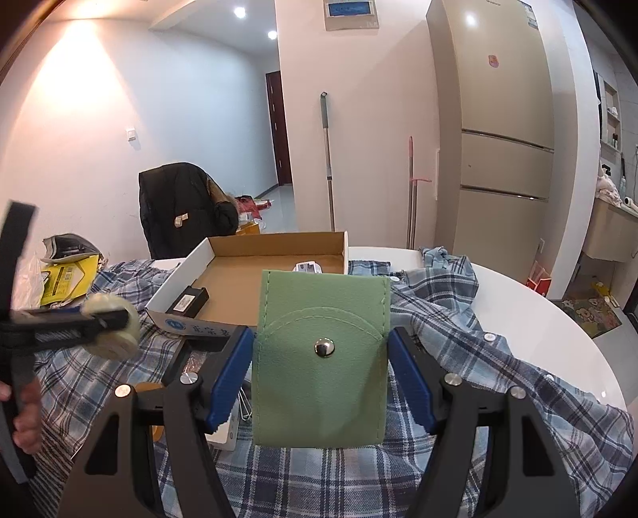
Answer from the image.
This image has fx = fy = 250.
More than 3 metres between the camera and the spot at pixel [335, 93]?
no

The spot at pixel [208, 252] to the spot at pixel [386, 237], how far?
That's roughly 1.38 metres.

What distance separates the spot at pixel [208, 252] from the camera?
Approximately 0.40 metres.

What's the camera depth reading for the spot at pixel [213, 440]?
The depth is 0.14 metres.

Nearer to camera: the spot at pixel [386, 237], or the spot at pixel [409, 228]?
The spot at pixel [409, 228] is the nearer one.

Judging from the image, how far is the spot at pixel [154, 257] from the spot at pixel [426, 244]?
~1.85 metres

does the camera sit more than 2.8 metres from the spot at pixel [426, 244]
no

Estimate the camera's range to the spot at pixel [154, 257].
Somewhere near 1.37 metres.

